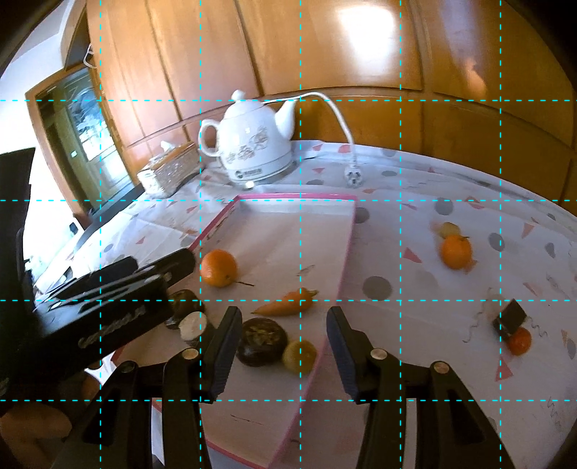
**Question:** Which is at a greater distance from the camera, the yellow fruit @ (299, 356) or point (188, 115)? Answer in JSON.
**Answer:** {"estimate": "point (188, 115)"}

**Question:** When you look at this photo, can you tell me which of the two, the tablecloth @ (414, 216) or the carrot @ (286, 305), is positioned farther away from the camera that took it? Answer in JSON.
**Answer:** {"estimate": "tablecloth"}

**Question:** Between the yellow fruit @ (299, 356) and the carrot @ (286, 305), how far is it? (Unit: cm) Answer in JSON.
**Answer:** {"estimate_cm": 5.5}

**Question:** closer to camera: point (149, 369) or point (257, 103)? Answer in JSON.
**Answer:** {"estimate": "point (149, 369)"}

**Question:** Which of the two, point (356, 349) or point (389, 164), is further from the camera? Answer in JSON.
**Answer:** {"estimate": "point (389, 164)"}

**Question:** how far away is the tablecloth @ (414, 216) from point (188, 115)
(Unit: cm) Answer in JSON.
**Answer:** {"estimate_cm": 74.0}

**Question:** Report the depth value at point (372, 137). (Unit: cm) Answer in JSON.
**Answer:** {"estimate_cm": 39.7}

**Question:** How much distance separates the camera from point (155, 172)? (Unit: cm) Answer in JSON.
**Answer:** {"estimate_cm": 47.6}

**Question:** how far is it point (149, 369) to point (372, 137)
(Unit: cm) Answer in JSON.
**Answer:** {"estimate_cm": 50.0}

